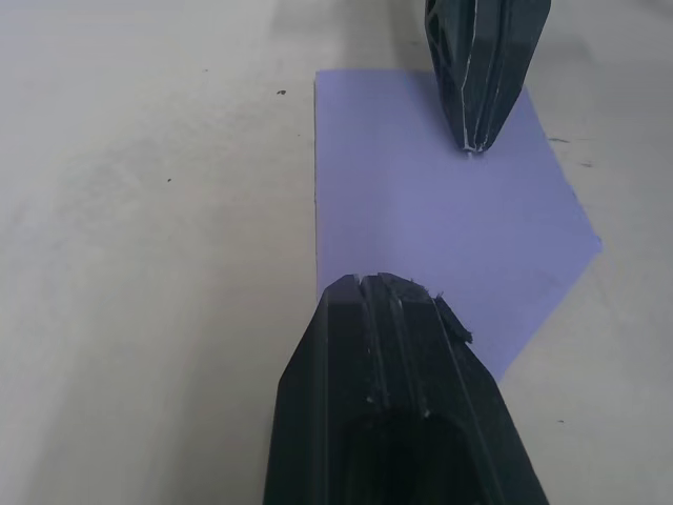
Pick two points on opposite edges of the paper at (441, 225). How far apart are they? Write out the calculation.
Real size ≈ 6.8 cm
Opposite edges: (317, 225), (589, 225)
Size in the image = 589 - 317 = 272 px
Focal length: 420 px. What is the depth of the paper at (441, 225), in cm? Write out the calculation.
Distance from the camera = focal length × real size / size in the image = 420 × 6.8 / 272 = 10.5 cm
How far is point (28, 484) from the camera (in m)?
0.08
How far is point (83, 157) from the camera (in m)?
0.13
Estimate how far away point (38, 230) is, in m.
0.11
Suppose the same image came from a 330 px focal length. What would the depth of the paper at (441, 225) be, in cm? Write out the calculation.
Distance from the camera = focal length × real size / size in the image = 330 × 6.8 / 272 = 8.2 cm
